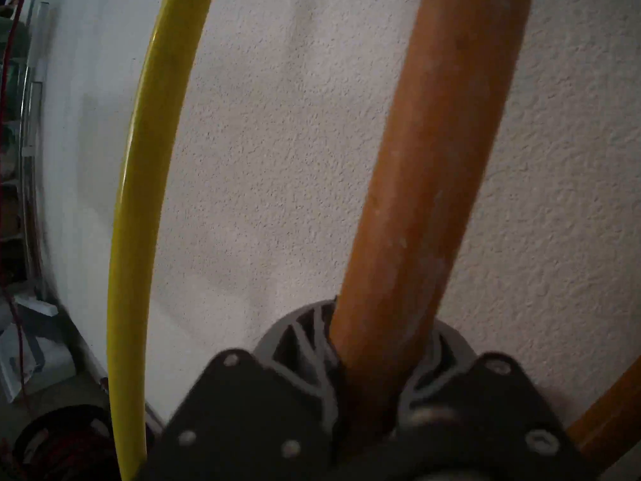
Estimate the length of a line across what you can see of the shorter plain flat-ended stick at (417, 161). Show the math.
Physical size ≈ 2.5 cm
Edges: (379, 151), (481, 180)
Apparent size = √((481 - 379)² + (180 - 151)²) = 106 px
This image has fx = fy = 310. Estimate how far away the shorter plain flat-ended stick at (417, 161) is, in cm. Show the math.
Depth = focal length × physical size / apparent size = 310 × 2.5 / 106 = 7.3 cm
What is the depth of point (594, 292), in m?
0.168
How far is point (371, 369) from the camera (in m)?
0.080
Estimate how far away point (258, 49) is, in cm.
24.8
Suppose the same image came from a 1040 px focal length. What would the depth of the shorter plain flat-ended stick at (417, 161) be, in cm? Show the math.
Depth = focal length × physical size / apparent size = 1040 × 2.5 / 106 = 24.5 cm
